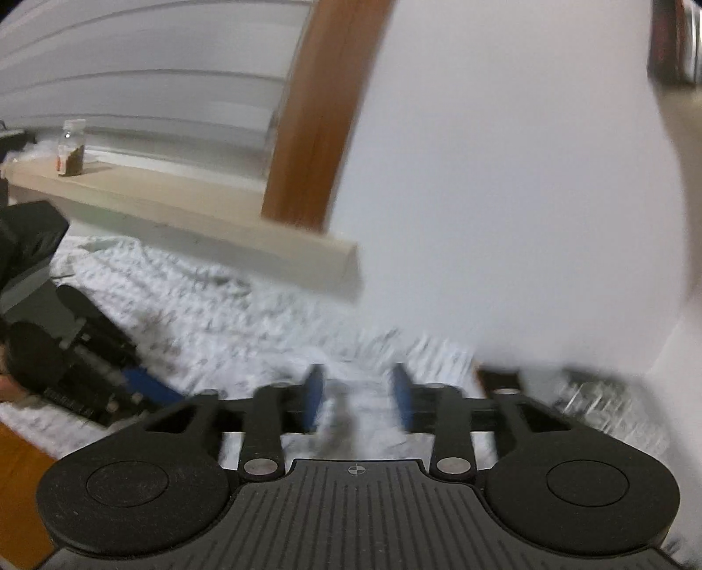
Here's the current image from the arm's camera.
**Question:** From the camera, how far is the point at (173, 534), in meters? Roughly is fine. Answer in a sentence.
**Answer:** The depth is 0.03 m.

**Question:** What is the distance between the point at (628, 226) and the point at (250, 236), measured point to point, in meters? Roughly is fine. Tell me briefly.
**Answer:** About 0.51 m, straight-line.

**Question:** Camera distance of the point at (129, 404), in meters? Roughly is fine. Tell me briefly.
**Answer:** 0.15 m from the camera.

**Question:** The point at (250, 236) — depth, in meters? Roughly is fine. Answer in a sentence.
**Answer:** I'd say 0.34 m.

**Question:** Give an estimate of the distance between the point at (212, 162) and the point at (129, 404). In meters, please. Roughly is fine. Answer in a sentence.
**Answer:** I'd say 0.39 m.

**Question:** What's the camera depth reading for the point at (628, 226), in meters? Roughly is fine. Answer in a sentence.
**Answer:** It's 0.35 m away.

